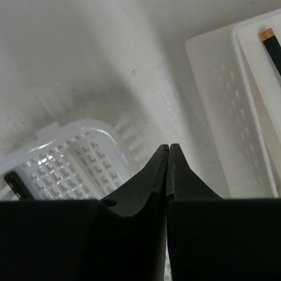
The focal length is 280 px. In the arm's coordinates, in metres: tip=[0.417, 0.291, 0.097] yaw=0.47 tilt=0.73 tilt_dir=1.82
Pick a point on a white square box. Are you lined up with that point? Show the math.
White square box: at (214, 99)
Going straight down, the gripper lands at: (157, 126)
Offset right in the image ≈ 0.043 m
Offset up in the image ≈ 0.021 m
Image right, in the arm's axes = (cos(yaw), sin(yaw)) = (cos(0.47), sin(0.47)) = (0.892, 0.453)
Image up, in the arm's axes = (-sin(yaw), cos(yaw)) = (-0.453, 0.892)
Move = offset right × image right + offset up × image up = 0.043 × (0.892, 0.453) + 0.021 × (-0.453, 0.892) = (0.029, 0.038) m
Goal = tip + move = (0.417, 0.291) + (0.029, 0.038) = (0.446, 0.329) m
Distance to move = √(0.029² + 0.038²) = 0.048 m
Lined up (within 0.02 m)? 0.048 ≥ 0.02, so no
